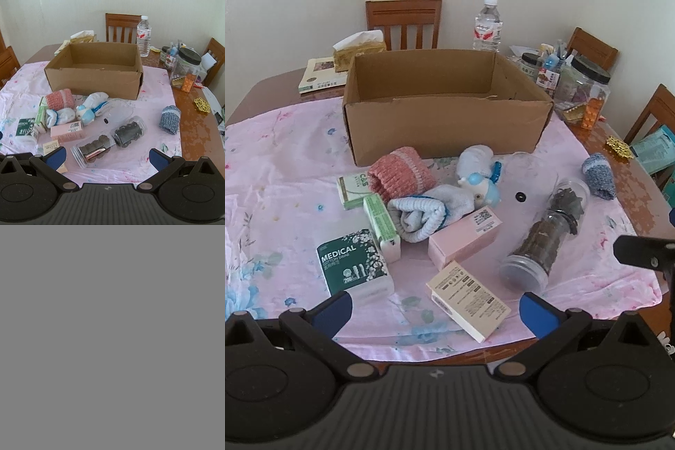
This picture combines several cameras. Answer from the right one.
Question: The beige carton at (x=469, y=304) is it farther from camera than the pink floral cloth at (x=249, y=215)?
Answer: No

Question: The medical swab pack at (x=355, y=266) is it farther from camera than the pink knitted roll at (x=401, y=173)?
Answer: No

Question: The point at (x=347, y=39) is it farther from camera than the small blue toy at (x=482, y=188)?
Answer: Yes

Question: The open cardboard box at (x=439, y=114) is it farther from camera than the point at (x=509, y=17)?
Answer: No

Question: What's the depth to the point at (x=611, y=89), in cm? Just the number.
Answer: 104.8

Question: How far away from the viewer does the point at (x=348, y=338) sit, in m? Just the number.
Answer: 0.220

